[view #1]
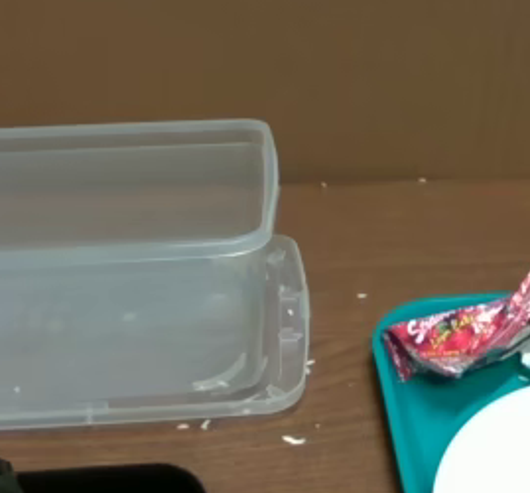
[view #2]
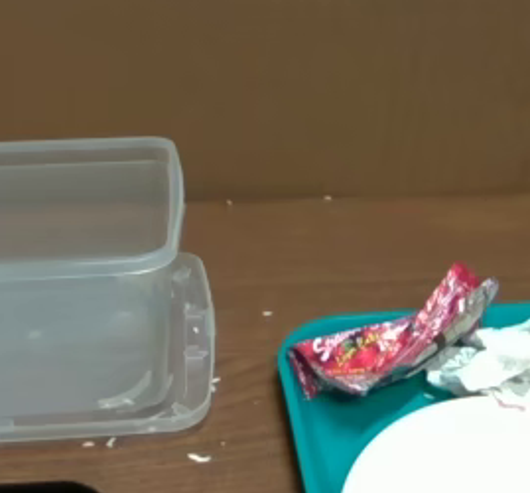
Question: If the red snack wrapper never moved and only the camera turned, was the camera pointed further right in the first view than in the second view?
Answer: no

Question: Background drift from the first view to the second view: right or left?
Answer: left

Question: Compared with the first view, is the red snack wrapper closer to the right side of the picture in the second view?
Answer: no

